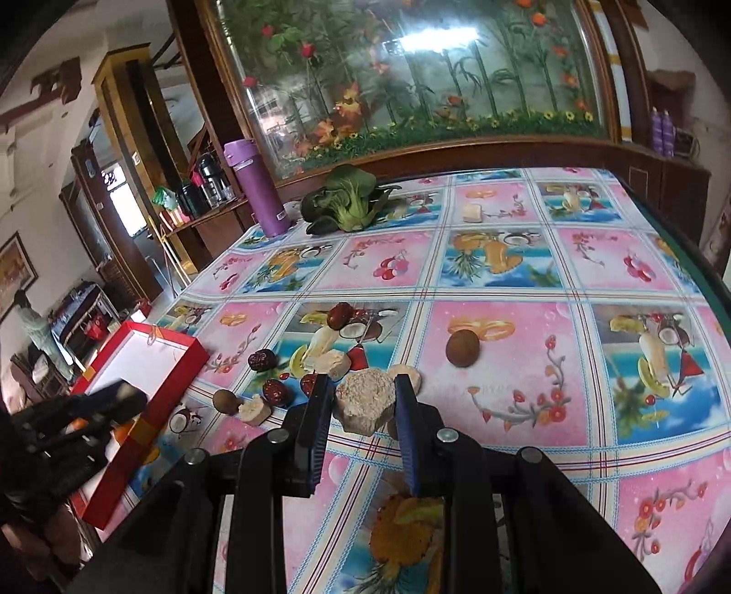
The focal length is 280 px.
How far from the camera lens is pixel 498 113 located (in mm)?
900

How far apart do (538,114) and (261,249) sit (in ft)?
4.12

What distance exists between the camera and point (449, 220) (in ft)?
1.22

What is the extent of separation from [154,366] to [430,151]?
1.19 metres

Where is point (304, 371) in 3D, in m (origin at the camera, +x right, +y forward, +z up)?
(-0.049, 0.230, -0.052)

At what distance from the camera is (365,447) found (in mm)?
161

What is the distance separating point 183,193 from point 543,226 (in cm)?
184.6

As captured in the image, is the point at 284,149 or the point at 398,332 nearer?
the point at 398,332

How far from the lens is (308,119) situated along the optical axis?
1153 millimetres

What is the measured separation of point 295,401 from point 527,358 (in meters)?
0.17

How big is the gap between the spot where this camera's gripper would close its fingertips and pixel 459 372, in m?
0.09

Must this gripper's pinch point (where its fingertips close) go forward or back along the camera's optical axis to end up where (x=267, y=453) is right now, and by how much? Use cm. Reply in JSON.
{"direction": "back", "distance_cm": 6.0}

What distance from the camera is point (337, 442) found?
169 mm

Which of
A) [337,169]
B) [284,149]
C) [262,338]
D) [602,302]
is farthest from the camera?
[284,149]

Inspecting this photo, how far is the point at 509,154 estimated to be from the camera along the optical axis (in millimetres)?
926

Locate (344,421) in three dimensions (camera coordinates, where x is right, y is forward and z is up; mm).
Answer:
(-7, 107, -45)

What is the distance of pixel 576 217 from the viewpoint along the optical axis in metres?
0.29

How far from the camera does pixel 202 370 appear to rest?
0.27 meters

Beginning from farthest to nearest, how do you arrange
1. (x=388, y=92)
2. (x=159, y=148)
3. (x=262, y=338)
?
(x=159, y=148) > (x=388, y=92) > (x=262, y=338)

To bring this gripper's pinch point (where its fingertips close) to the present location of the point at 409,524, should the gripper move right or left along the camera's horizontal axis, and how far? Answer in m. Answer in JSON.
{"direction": "right", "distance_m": 0.024}

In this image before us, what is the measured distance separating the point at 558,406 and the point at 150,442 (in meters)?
0.35

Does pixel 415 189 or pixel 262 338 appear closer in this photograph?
pixel 262 338

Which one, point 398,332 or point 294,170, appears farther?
point 294,170

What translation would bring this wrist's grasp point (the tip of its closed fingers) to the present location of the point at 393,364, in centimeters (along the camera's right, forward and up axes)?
(2.2, 7.8, -0.5)

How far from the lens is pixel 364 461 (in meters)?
0.15

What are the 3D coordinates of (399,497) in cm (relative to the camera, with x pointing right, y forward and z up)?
(2.1, 13.0, -10.4)

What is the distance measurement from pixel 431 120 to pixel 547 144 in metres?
0.52
